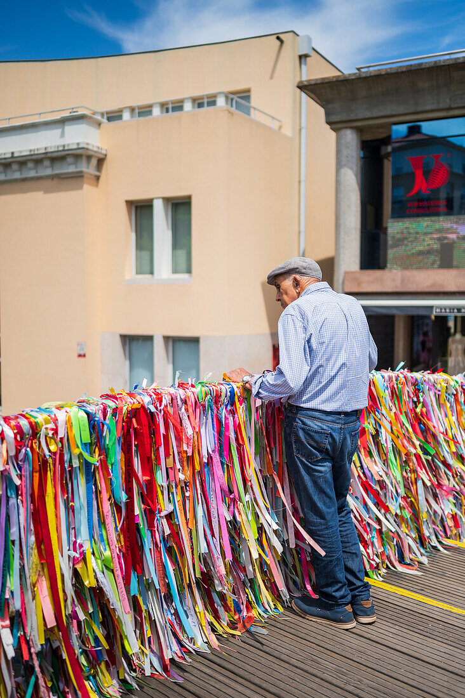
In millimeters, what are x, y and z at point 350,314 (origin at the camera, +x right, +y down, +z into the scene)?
(541, -159, 2832)

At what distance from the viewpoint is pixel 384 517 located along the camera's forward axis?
356cm

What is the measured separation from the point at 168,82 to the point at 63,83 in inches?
131

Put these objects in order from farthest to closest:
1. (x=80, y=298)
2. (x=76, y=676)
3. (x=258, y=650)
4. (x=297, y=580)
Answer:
(x=80, y=298) > (x=297, y=580) > (x=258, y=650) > (x=76, y=676)

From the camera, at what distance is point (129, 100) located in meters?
16.0

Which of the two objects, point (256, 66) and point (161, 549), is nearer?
point (161, 549)

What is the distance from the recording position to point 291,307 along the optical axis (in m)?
2.78

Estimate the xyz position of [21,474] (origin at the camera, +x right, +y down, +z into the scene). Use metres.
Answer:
(-0.72, 0.43, 2.11)

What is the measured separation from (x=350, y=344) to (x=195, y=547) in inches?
44.3

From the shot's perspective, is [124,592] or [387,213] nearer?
[124,592]

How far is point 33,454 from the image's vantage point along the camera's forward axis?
2.15m

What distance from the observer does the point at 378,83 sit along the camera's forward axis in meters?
11.9

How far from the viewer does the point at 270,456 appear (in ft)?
9.95

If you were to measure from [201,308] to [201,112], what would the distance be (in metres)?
3.84

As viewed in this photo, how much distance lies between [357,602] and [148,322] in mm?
10436

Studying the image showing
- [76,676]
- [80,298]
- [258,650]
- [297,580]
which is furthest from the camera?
[80,298]

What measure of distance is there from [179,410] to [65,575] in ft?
2.64

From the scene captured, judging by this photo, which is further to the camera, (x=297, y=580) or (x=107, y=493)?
(x=297, y=580)

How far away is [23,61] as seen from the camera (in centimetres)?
1742

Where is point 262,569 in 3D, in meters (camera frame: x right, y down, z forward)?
(0.14, 1.07, 2.99)

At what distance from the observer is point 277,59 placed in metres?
14.1

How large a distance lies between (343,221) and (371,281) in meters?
1.41

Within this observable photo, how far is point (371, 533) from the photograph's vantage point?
3.42 metres
